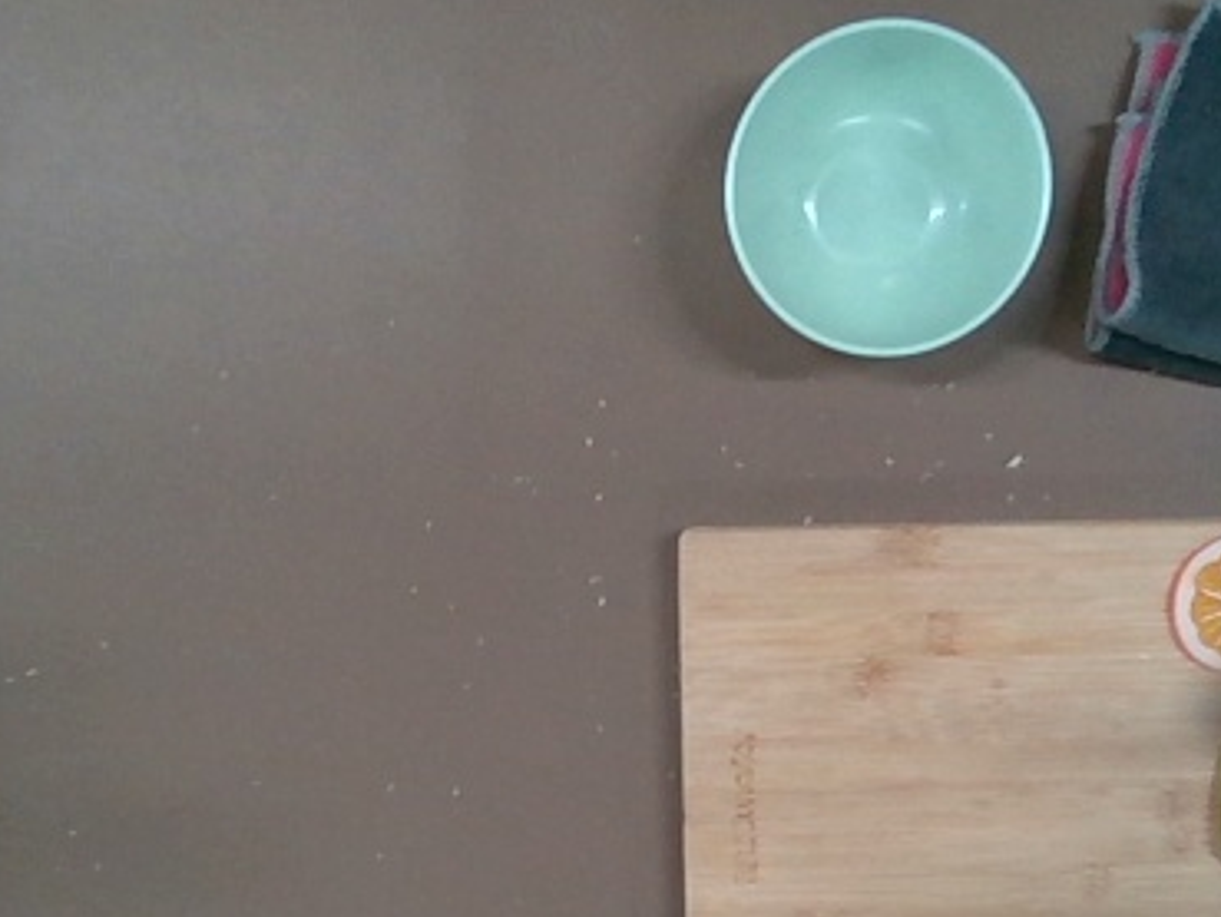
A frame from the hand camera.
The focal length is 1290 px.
Is the green bowl at (891,177) small enough across to fit a 95 millimeters opening? (yes/no)
No
What is the depth value of the green bowl at (891,177)?
506 millimeters
What's the depth to the cutting board at (957,829)?
553 millimeters
